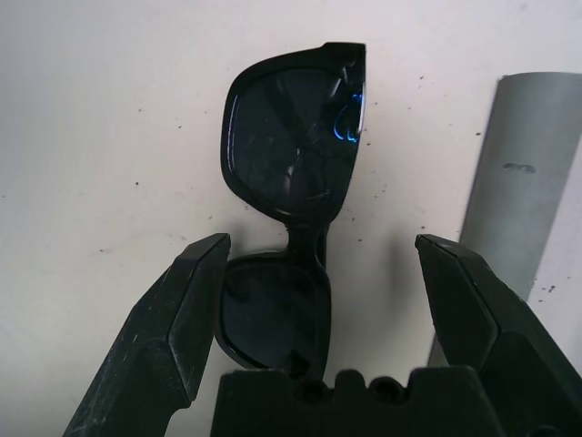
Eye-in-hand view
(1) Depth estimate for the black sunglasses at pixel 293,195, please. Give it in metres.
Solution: 0.131 metres
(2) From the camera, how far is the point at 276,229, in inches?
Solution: 5.9 inches
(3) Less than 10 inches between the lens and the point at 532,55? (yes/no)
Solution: Yes
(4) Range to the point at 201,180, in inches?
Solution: 5.6 inches
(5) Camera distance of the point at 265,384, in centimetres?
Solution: 6.1 centimetres
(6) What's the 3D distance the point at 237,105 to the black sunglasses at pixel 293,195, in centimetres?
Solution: 3.8 centimetres
